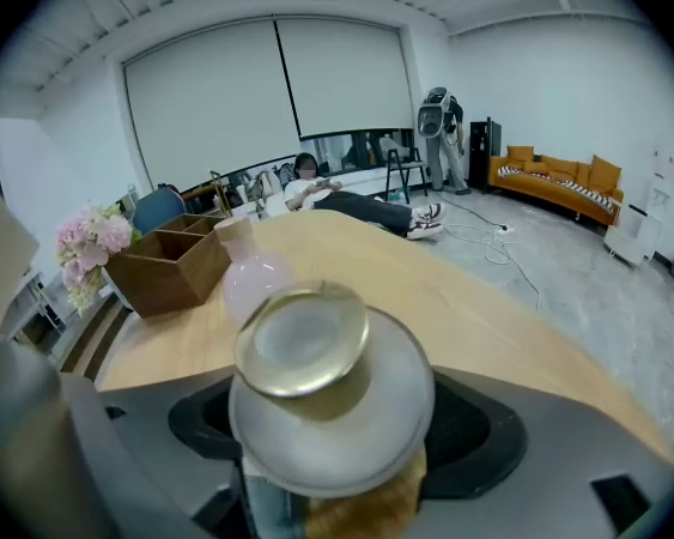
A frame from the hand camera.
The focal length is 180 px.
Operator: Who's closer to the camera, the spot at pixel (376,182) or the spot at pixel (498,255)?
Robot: the spot at pixel (498,255)
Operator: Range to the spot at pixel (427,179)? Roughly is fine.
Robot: about 2.5 m
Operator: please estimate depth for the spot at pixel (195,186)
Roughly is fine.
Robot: about 1.6 m
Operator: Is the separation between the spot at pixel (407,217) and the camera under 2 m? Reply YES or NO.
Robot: YES
